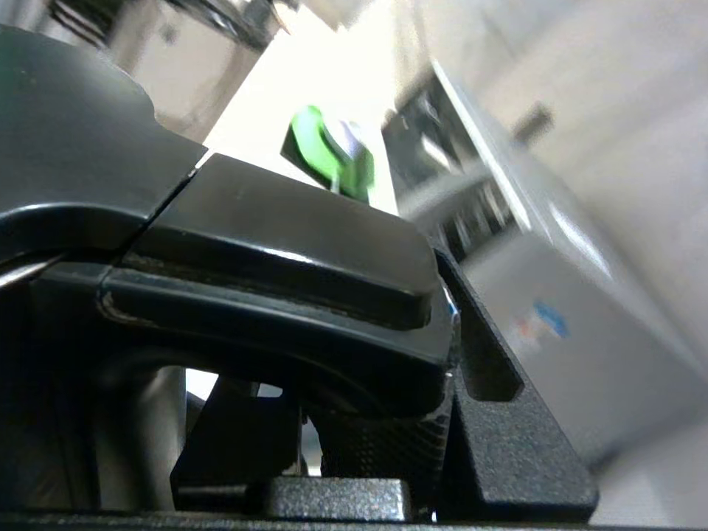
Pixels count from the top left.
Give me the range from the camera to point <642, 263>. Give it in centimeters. Around 68.9 cm.
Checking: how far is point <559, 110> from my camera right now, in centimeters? Around 104.6 cm.
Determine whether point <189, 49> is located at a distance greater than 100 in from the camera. No.
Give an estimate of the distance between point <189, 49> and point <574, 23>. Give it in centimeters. Around 101.0 cm.
